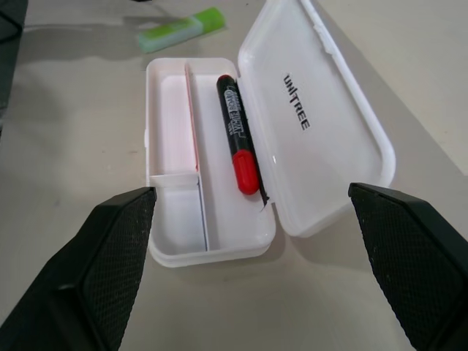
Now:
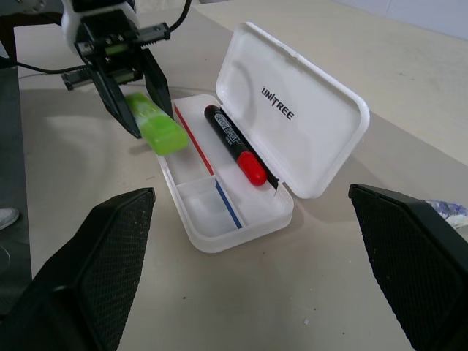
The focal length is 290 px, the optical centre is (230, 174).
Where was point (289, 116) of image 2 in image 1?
[303, 125]
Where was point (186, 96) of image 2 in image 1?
[203, 55]
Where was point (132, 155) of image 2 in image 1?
[120, 118]
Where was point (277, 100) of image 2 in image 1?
[297, 98]
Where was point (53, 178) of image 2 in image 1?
[27, 127]
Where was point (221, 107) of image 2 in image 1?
[237, 80]
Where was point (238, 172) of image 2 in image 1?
[230, 171]
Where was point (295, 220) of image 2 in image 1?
[273, 249]
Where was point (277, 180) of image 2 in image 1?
[267, 198]
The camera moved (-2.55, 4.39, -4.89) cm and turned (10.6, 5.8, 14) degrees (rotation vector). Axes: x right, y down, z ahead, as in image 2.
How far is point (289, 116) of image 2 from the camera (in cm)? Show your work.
Match in image 1: (303, 125)
Lens distortion: small
Corrected for the turn = (303, 125) rotated by (-10.6, -5.8, -14) degrees = (265, 167)
Shift in y = 167 - 116 = 51 px
Pixels from centre = 167 - 174 = -7 px
Depth = (focal length · move down - pixels from centre · move ahead) / shift = (290 · 4.39 - (-7) · (-4.89)) / 51 = (1273.1 - 34.23) / 51 = 1238.87 / 51 = 24.3 cm
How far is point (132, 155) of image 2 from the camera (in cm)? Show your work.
Match in image 1: (120, 118)
Lens distortion: small
Corrected for the turn = (120, 118) rotated by (-10.6, -5.8, -14) degrees = (82, 203)
Shift in x = 82 - 132 = -50 px
Pixels from centre = 82 - 230 = -148 px
Depth = (focal length · move right - pixels from centre · move ahead) / shift = (290 · (-2.55) - (-148) · (-4.89)) / (-50) = (-739.5 - 723.72) / (-50) = -1463.22 / (-50) = 29.3 cm
